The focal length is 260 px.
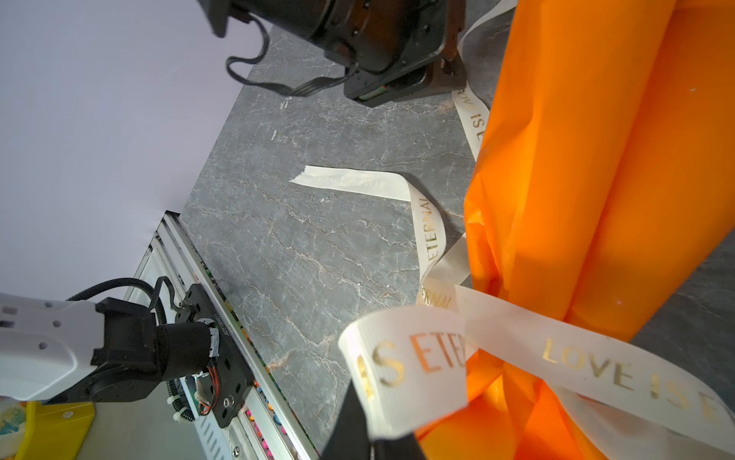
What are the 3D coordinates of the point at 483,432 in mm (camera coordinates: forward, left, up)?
(130, -56, -99)

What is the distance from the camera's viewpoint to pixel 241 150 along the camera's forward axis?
1.461 feet

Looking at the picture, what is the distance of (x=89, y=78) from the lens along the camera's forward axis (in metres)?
0.396

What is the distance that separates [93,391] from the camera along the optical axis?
0.780 feet

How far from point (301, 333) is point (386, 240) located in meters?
0.142

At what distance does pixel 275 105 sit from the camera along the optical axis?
0.422m

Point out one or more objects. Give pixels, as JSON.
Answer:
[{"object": "cream printed ribbon", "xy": [414, 358]}]

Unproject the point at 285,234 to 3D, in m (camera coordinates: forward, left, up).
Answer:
(0.343, 0.115, -0.017)

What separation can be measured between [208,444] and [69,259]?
1.401ft

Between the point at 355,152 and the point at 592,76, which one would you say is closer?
the point at 592,76

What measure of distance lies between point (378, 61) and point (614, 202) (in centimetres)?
15.0

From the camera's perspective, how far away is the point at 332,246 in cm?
29.8

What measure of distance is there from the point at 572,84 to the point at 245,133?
478mm

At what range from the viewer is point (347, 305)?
27.0 cm

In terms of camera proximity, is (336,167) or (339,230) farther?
(336,167)

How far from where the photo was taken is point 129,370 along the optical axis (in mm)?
251

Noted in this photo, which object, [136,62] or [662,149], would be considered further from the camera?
[136,62]

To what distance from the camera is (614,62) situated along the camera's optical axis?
79 millimetres
